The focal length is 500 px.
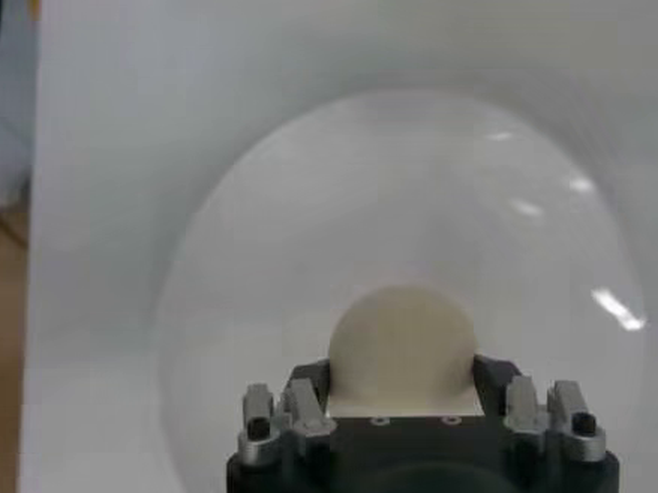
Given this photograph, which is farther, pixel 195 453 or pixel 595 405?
pixel 595 405

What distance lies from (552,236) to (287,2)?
0.748 ft

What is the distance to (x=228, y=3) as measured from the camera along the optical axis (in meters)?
0.30

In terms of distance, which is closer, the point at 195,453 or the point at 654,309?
the point at 195,453

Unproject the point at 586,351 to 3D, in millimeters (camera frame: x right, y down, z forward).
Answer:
(182, 74, 328)

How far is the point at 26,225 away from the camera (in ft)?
2.74

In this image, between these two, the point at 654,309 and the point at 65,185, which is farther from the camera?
the point at 654,309

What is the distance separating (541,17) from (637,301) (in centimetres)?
21.2

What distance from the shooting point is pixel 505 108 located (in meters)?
0.33

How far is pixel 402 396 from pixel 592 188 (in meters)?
0.20

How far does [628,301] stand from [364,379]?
0.22m

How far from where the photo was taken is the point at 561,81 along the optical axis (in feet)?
1.10

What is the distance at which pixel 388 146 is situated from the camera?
1.002 ft

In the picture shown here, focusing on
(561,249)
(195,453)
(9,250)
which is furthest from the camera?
(9,250)

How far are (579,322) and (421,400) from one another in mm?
168

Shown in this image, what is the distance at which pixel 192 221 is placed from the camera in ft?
0.92

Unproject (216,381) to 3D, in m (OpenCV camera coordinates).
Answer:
(-0.064, 0.078, 0.292)

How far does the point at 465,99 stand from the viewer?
303 millimetres

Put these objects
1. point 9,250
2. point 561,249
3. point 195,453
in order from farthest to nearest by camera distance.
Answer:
point 9,250
point 561,249
point 195,453

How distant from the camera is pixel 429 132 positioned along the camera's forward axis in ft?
1.00

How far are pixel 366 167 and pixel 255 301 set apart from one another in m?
0.11

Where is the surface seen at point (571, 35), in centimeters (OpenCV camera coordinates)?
(17.3, -15.0, 33.6)

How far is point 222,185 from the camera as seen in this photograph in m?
0.28
